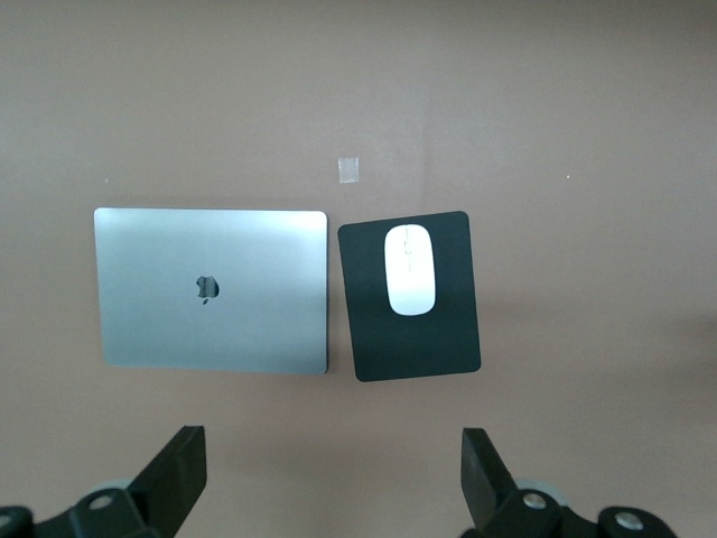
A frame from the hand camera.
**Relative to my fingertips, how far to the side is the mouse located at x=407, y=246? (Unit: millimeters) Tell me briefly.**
Close to 66 mm to the right.

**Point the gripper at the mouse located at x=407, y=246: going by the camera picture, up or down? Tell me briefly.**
Needs to go up.

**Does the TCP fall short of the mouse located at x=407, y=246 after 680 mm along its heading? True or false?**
False

